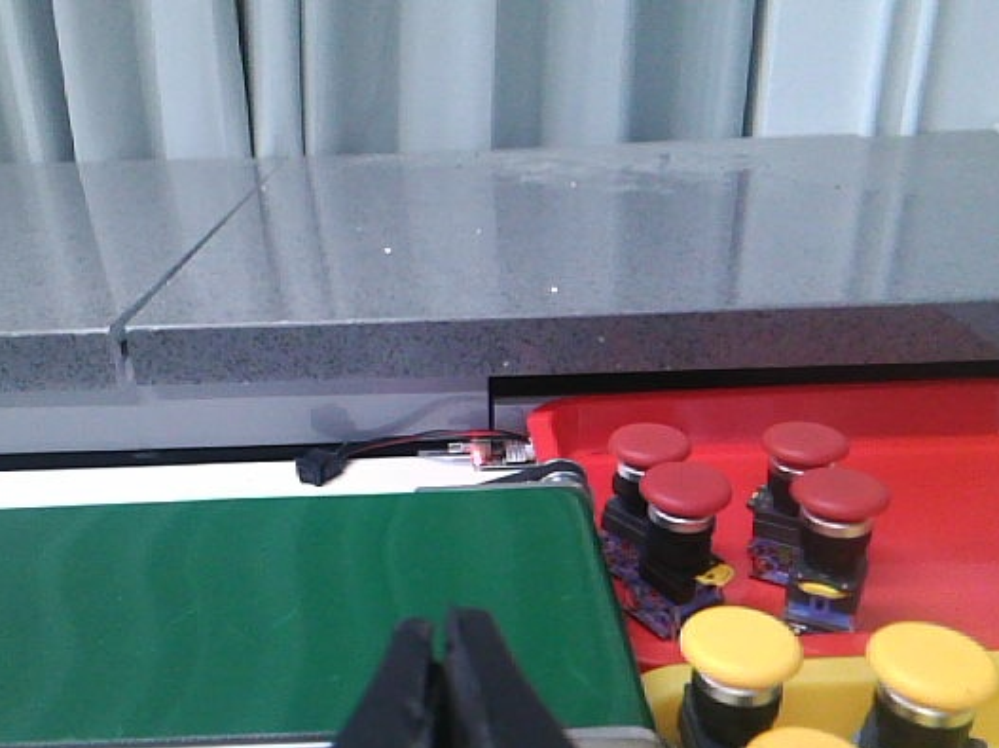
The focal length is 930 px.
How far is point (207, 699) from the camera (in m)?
0.30
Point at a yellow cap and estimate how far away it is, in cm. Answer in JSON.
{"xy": [736, 644], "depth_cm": 30.5}
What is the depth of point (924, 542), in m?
0.48
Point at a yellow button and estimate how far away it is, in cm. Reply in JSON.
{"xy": [929, 663], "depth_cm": 29.1}
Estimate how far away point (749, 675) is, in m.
0.29
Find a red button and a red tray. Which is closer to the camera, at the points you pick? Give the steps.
Red button: at (681, 487), depth ≈ 40.0 cm
Red tray: at (956, 449), depth ≈ 57.6 cm
Depths: 40.0 < 57.6
Answer: red button
